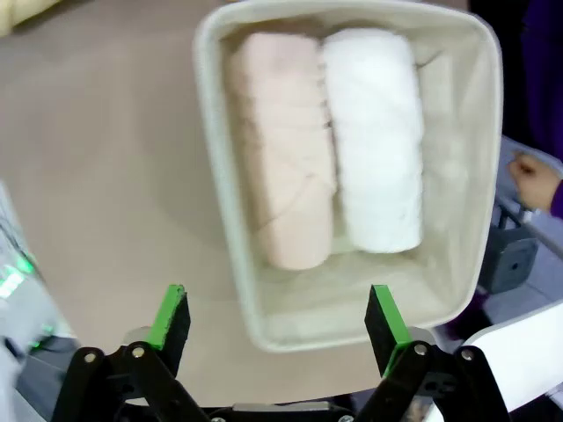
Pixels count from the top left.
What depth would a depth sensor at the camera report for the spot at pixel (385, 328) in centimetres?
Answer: 11.2
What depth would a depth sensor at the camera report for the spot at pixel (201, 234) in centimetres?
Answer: 36.0
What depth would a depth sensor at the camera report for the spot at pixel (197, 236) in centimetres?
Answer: 36.0
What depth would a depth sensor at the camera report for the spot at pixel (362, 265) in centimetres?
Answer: 36.9
